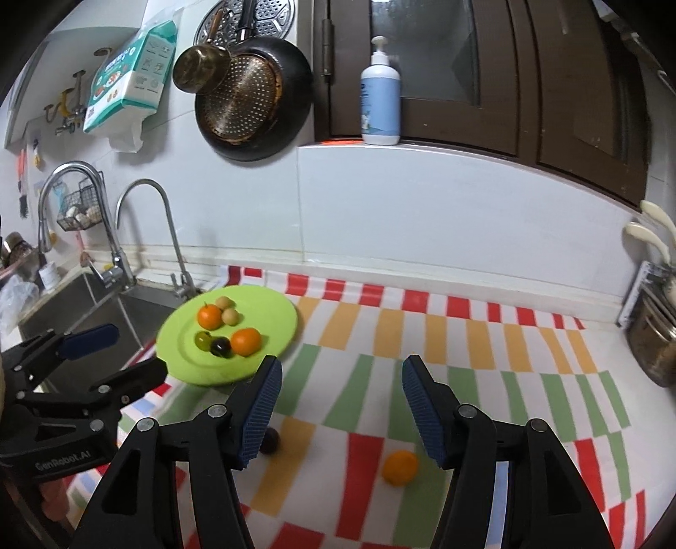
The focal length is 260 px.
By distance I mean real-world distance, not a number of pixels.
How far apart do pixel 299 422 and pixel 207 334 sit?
17.7 centimetres

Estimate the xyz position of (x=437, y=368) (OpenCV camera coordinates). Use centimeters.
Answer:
(12.1, 9.9, 30.5)

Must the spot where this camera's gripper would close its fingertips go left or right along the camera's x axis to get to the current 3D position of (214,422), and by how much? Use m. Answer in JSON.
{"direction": "left", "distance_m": 0.041}

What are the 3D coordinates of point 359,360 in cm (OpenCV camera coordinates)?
(2.2, 8.9, 32.3)

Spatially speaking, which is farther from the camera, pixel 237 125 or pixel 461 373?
pixel 237 125

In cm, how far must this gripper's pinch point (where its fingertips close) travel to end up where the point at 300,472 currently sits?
15.3

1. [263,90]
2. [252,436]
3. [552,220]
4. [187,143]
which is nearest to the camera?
[252,436]

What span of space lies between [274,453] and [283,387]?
8.7cm

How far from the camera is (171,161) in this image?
415 mm

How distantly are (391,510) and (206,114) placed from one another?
0.572 m

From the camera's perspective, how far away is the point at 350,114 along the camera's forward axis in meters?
0.374

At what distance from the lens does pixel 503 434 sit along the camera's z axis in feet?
0.208

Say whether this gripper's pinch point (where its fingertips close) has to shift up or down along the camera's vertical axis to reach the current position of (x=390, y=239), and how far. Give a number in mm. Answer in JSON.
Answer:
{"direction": "up", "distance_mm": 120}

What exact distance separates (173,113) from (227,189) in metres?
0.226

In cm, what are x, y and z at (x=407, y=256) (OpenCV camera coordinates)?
(10.9, -5.6, 42.1)

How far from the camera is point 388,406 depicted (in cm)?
26.2

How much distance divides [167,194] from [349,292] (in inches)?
18.11

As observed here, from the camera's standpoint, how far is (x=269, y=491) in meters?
0.177

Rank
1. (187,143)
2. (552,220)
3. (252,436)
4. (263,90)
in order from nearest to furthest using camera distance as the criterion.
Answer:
1. (252,436)
2. (263,90)
3. (552,220)
4. (187,143)

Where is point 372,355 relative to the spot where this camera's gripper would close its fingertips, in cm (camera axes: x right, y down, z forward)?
(3.8, 4.8, 20.0)

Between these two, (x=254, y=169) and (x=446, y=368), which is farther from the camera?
(x=254, y=169)

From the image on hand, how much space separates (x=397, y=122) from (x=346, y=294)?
0.295 metres

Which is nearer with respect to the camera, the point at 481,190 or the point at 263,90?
the point at 263,90

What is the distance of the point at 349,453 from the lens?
21.5 cm

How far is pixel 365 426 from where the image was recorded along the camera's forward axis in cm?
24.1

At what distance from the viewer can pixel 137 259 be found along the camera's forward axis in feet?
1.895

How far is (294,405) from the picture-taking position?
264 mm
